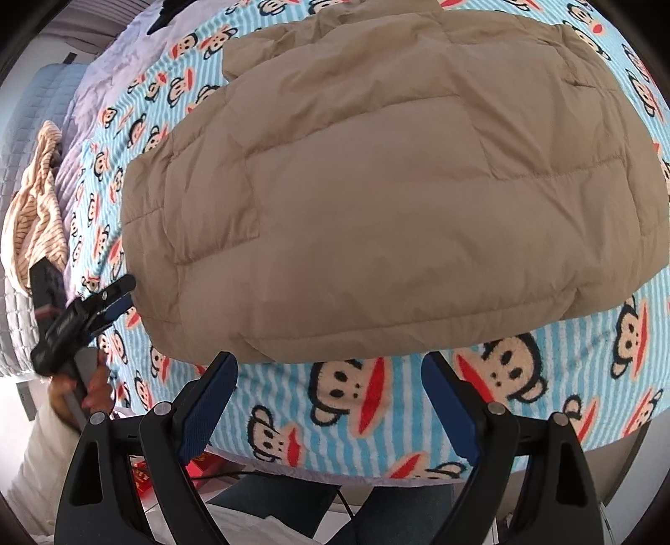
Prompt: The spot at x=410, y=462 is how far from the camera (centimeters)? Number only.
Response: 17.1

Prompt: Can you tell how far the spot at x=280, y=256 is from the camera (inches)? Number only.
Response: 5.6

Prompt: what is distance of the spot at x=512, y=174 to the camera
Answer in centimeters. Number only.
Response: 10.4

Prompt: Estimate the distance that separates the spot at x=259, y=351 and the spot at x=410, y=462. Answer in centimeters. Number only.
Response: 15.7

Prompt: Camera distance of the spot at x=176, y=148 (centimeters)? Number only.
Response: 20.1

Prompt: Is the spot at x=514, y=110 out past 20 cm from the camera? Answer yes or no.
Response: No.

